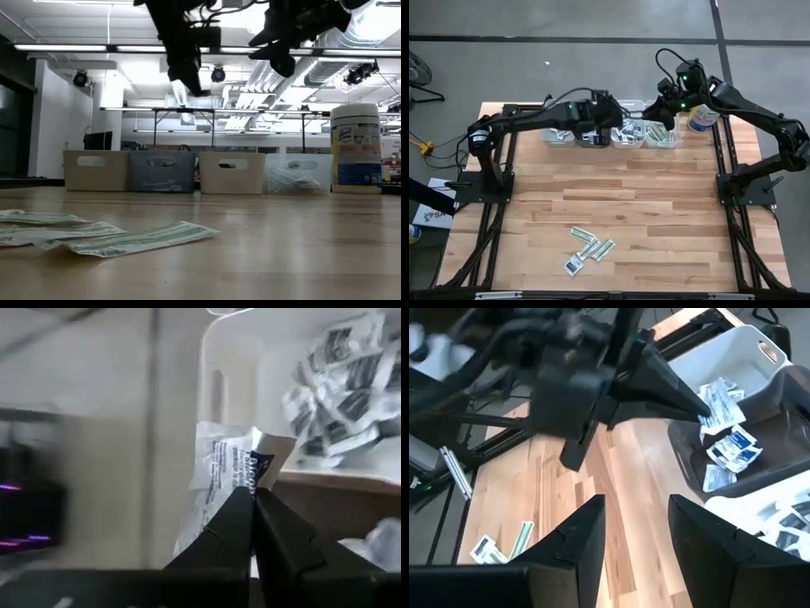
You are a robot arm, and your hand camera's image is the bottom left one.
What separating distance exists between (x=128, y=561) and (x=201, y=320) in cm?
147.6

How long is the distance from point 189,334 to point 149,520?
1.054 m

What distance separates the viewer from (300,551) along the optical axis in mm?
65

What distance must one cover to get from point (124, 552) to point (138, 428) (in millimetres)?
789

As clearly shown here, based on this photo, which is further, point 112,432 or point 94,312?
point 94,312

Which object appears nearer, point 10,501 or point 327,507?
point 327,507

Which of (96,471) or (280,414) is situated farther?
(96,471)

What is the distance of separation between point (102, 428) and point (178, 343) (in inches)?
35.56

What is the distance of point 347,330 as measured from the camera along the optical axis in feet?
0.811

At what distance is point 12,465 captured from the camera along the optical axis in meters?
2.659

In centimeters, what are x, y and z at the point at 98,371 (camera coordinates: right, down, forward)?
(-71.1, -61.1, 234.4)

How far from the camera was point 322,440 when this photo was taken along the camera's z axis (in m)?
0.279

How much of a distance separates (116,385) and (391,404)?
6.949ft

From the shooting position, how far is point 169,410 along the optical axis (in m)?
1.787

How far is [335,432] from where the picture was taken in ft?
0.873

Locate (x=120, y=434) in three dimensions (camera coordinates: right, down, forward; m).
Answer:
(-0.512, -0.157, 2.142)

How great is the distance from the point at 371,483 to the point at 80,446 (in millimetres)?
2492

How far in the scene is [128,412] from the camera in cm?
207.5

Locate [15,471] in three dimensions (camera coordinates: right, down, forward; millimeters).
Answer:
(-1432, 100, 2646)

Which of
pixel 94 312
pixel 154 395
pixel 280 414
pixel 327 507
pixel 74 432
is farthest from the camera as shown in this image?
pixel 74 432

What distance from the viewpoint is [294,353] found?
30.8 centimetres

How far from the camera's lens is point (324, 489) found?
11.67 inches

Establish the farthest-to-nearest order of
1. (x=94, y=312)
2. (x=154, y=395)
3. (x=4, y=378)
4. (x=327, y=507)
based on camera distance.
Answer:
1. (x=4, y=378)
2. (x=94, y=312)
3. (x=154, y=395)
4. (x=327, y=507)
